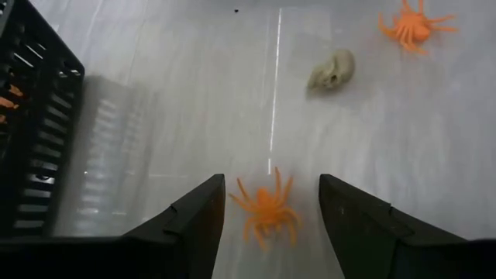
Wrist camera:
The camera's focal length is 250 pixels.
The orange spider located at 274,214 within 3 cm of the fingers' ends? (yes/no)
yes
